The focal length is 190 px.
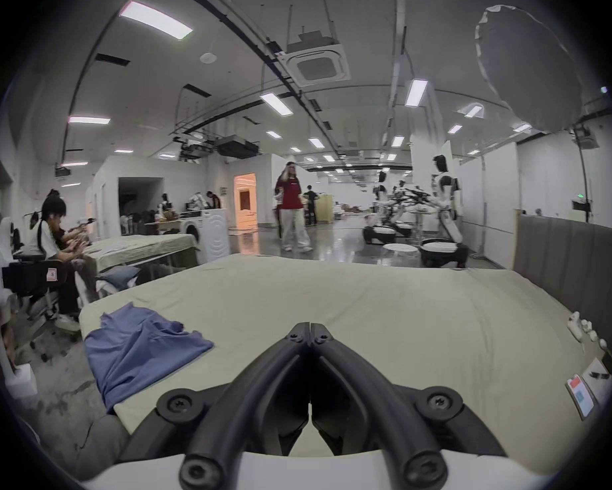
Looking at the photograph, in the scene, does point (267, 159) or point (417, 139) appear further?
point (267, 159)

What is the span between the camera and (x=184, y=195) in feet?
20.871

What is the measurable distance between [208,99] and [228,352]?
8.070m

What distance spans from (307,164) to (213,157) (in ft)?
14.124

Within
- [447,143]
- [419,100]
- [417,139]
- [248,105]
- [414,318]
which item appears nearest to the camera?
[414,318]

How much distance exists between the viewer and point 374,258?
2910 millimetres

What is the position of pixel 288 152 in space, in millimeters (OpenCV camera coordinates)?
(-839, -4512, 8482)

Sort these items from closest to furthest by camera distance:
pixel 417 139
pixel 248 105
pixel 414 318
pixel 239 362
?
pixel 239 362 < pixel 414 318 < pixel 248 105 < pixel 417 139

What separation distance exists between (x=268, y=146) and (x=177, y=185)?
4878 millimetres

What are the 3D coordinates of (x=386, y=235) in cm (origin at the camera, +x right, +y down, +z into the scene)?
(164.8, -19.5, 363.1)

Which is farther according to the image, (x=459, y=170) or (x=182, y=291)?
(x=459, y=170)

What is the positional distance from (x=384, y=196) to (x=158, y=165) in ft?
24.492

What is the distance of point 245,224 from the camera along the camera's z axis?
8.078 m

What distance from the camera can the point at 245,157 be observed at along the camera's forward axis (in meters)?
7.246

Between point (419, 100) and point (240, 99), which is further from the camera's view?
point (240, 99)

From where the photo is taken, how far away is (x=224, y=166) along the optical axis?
746.5 centimetres

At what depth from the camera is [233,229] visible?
7456 millimetres

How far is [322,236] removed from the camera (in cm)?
517.6

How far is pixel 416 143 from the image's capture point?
4.819 m

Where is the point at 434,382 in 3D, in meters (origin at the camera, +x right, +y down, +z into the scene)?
(0.245, 0.263, 0.241)

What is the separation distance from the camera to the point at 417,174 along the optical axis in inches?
198.83

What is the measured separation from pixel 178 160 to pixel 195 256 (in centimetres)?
681.6

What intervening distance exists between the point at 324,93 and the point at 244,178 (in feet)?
15.882
